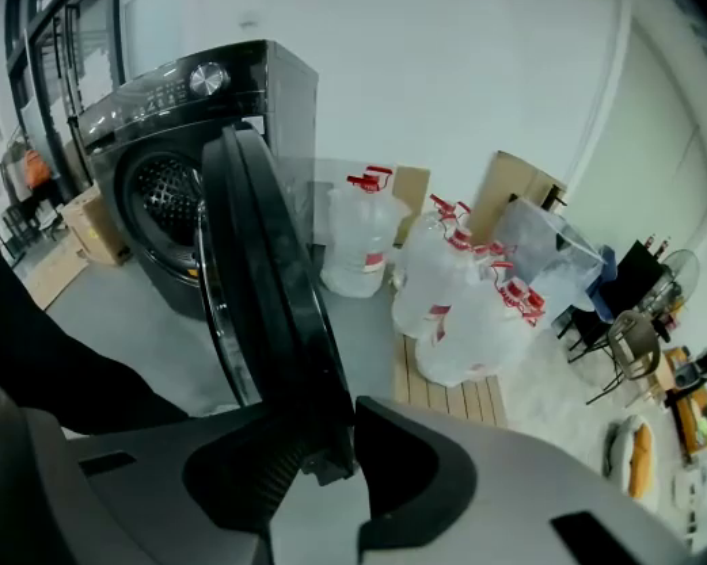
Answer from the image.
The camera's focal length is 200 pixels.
(1) Work out how far the slatted pallet is from the camera's viewpoint. I need it in centimeters. No need to be exact. Leave out the unit.
Solution: 73
